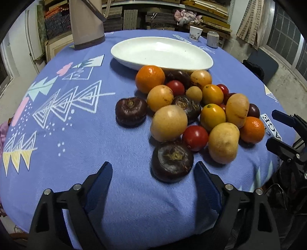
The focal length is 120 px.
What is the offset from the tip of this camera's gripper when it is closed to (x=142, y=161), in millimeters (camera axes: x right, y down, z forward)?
(-12, -2, -6)

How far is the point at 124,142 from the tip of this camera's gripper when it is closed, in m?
0.041

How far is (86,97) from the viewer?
17.6 centimetres

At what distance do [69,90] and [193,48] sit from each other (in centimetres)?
36.2

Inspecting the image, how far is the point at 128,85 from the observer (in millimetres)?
198

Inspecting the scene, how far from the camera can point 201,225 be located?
86 millimetres

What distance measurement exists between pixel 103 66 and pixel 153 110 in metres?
0.200

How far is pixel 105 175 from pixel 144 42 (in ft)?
1.275

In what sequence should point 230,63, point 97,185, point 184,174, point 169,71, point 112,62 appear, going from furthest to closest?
point 230,63 > point 112,62 > point 169,71 > point 184,174 > point 97,185

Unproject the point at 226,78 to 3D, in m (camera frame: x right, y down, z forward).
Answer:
(0.201, -0.147, 0.259)

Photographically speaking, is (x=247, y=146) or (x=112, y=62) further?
(x=112, y=62)

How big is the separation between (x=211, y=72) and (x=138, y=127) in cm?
25.5

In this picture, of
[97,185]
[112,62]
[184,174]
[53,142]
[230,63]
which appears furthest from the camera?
[230,63]

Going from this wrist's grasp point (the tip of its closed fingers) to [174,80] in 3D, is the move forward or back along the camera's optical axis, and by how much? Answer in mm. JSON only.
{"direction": "forward", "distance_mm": 37}

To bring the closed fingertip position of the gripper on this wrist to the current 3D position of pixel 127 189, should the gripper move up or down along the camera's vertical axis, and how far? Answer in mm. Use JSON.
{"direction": "down", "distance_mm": 24}

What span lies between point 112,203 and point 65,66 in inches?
15.97

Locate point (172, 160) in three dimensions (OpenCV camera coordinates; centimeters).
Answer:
(1.7, 2.7, 10.7)

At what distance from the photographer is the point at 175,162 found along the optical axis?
106 mm

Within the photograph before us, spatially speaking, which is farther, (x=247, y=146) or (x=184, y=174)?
(x=247, y=146)

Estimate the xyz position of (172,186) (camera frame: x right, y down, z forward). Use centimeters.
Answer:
(1.9, 5.6, 11.0)

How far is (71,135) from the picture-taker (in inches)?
5.31

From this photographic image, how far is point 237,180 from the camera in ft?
0.367

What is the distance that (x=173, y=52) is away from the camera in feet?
0.981

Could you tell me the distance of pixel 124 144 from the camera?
0.443ft

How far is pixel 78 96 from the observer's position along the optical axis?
17.7cm

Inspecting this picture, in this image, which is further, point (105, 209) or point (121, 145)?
point (121, 145)

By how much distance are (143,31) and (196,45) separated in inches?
13.21
